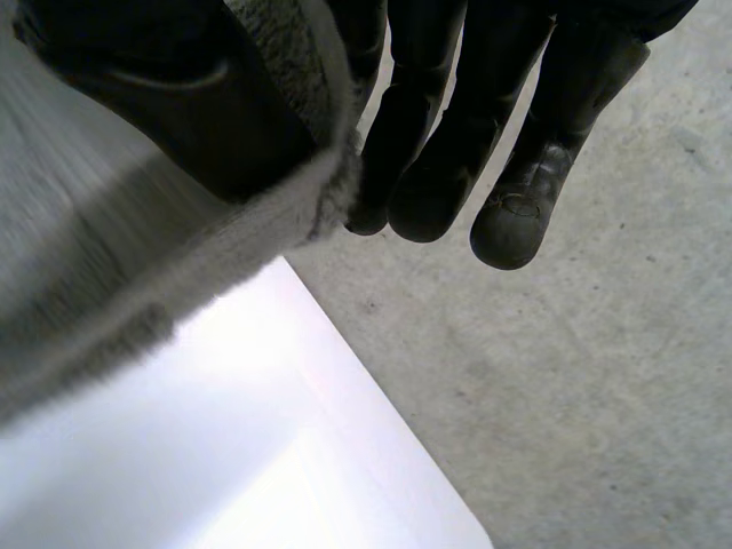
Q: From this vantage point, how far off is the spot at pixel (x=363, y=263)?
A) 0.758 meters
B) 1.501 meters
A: A) 0.758 meters
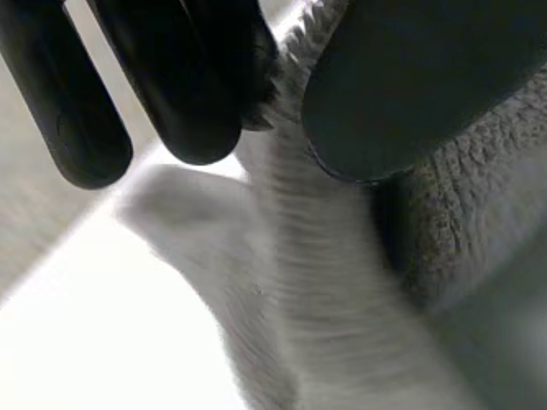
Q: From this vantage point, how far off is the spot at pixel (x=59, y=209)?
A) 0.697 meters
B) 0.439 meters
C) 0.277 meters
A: A) 0.697 meters
